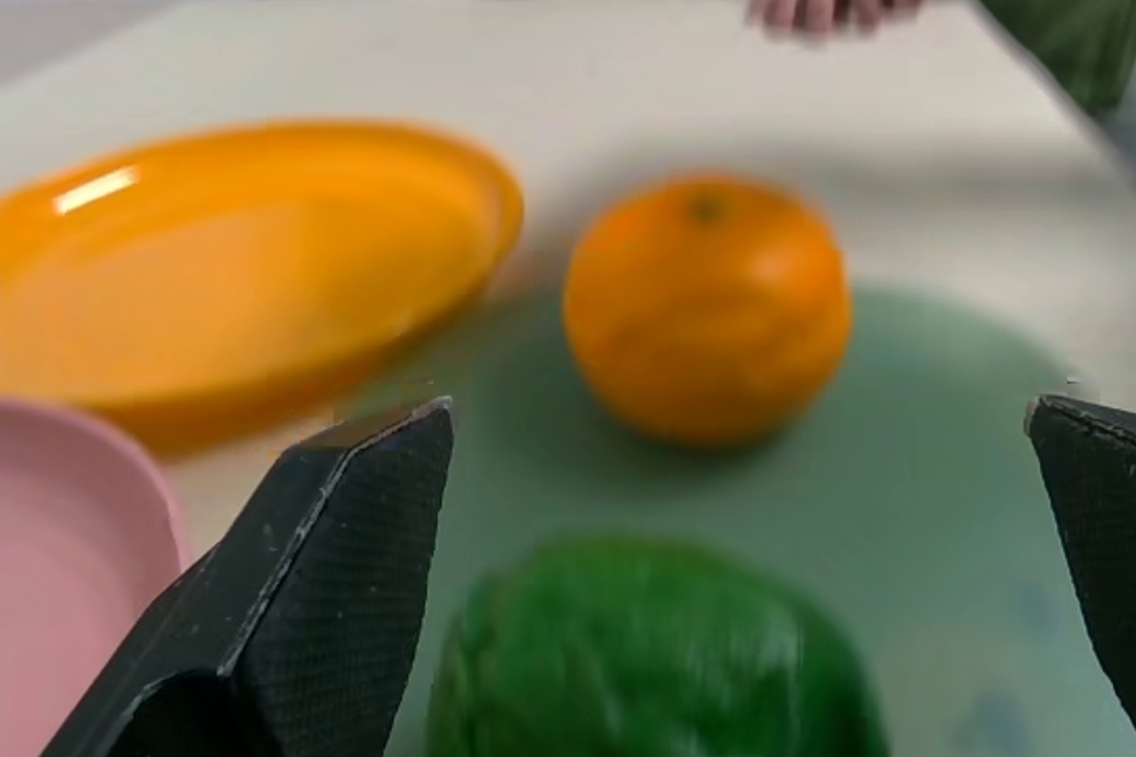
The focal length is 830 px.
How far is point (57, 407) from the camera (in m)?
0.19
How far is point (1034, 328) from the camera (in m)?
0.26
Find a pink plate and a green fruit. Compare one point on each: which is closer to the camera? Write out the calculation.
Pink plate: at (90, 522), depth: about 18.6 cm
Green fruit: at (640, 695), depth: about 10.5 cm
Depths: 10.5 < 18.6
Closer to the camera: green fruit
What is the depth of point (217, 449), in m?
0.22
